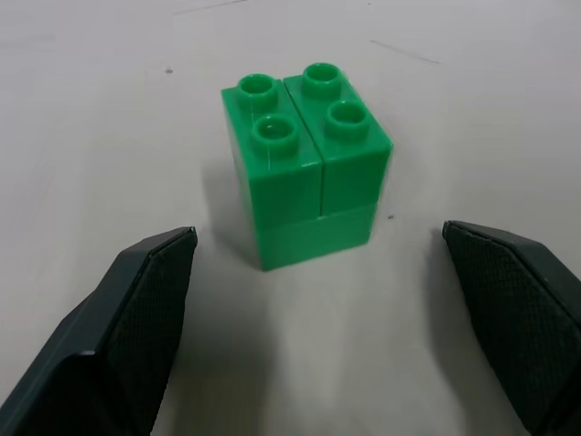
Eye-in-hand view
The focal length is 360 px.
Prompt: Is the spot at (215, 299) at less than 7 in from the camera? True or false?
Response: true

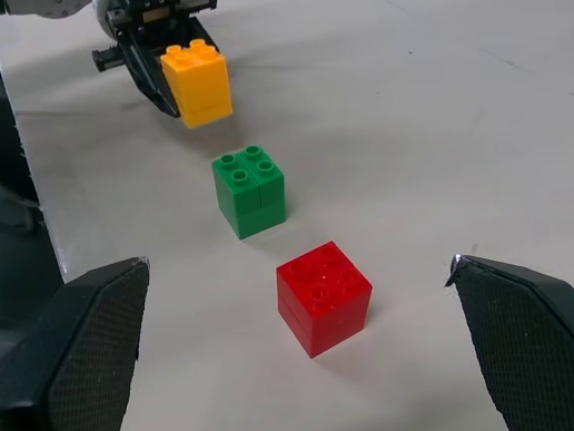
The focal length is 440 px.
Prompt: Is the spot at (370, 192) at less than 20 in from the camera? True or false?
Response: true

